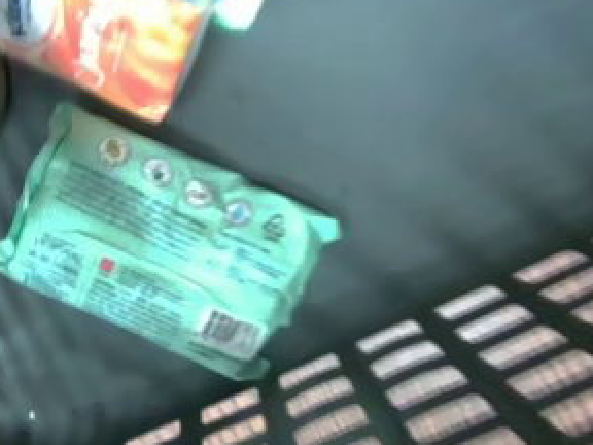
Query: Measure the teal packet located at <151, 242> for me, longest side. Answer in mm. A rough figure will do. Format: JSON
Result: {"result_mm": 122}
Query: Can you tell how far the orange packet located at <101, 21> is from the camera in mm? A rough figure will do. Format: JSON
Result: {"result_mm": 247}
Query: From this photo, how wide is the teal packet located at <151, 242> in mm? A rough figure will do. Format: JSON
Result: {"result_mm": 76}
Query: Estimate the real-world distance between the orange packet located at <101, 21> and the teal packet located at <151, 242>. Answer in mm. A rough figure will do. Format: JSON
Result: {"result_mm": 86}
